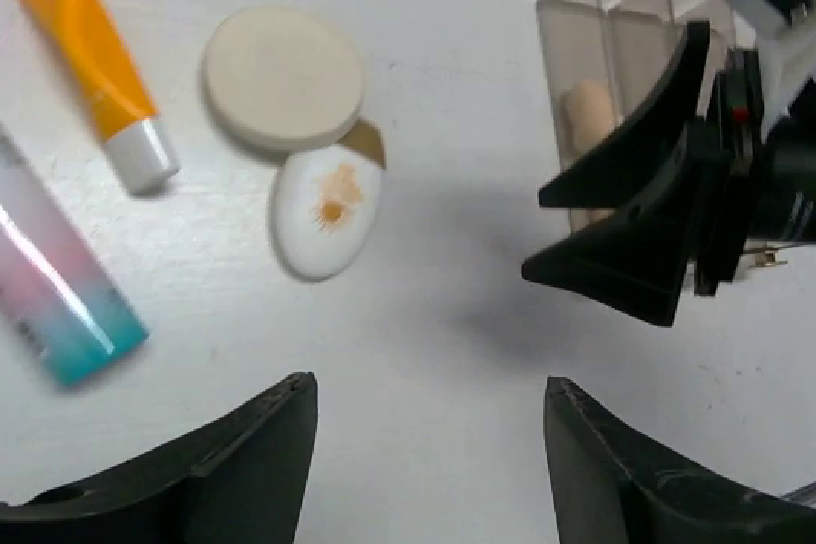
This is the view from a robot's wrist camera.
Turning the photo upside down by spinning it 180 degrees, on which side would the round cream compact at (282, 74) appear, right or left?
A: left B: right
B: right
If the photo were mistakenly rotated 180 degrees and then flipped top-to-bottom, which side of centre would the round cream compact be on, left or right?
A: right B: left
A: right
